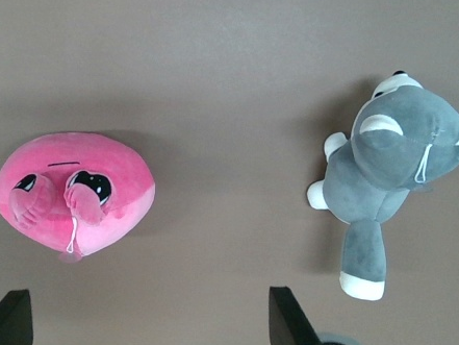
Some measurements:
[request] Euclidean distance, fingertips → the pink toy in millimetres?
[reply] 238
